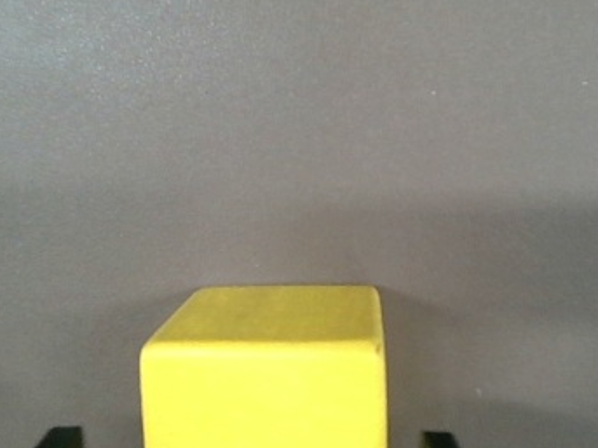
[request] is the spot at column 436, row 54 further away than 30 cm from cam
Reply YES or NO.
[reply] NO.
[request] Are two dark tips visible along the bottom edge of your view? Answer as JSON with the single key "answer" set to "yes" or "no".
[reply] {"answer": "yes"}
[request] So which is further, the spot at column 483, row 204 or the yellow block at pixel column 265, row 422?
[reply] The spot at column 483, row 204.
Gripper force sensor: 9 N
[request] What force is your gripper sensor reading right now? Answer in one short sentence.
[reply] My gripper force sensor reads 9 N.
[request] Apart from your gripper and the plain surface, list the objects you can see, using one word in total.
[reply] Block
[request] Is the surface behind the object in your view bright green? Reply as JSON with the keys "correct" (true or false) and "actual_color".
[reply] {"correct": false, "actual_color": "grey"}
